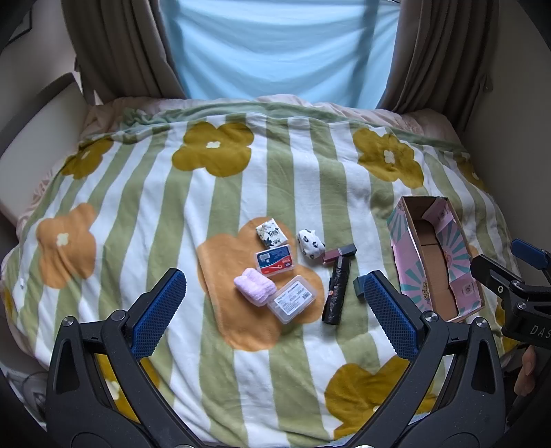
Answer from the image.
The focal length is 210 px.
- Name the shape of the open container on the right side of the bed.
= Rectangular
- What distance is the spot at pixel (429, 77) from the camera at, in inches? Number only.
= 26.2
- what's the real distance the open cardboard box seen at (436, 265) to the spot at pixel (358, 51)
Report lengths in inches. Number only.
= 39.9
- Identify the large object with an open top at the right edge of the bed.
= An open box
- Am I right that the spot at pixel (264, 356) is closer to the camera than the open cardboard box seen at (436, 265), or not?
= yes
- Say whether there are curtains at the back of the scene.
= Yes, there are
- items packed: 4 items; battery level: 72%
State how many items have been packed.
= 4 items
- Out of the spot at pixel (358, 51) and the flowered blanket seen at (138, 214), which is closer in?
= flowered blanket seen at (138, 214)
